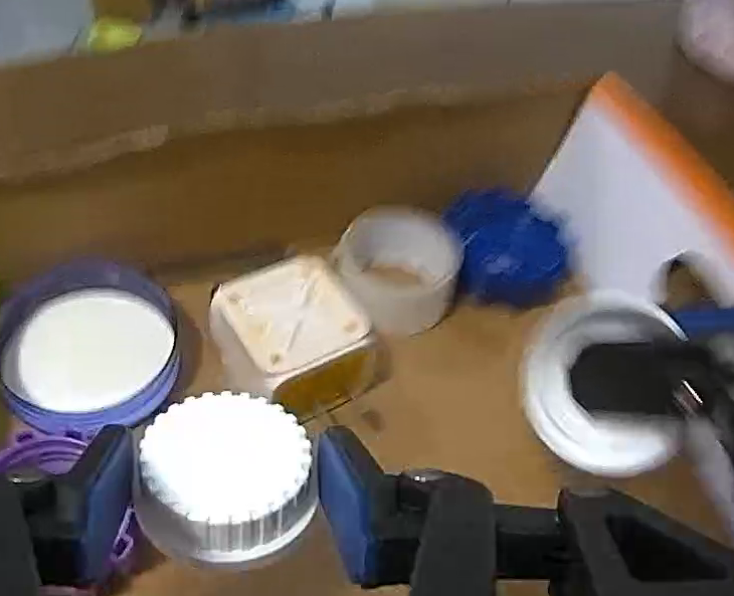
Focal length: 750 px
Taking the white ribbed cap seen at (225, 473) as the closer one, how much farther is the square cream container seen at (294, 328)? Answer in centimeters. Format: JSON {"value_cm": 9.3}
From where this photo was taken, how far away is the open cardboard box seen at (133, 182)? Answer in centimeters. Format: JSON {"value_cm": 24.6}
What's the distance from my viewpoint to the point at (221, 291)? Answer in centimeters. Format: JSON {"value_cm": 23.8}
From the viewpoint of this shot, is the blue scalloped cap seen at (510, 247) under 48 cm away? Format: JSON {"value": true}
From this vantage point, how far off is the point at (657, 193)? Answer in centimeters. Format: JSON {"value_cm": 26.8}
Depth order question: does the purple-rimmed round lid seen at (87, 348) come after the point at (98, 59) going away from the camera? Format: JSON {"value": false}
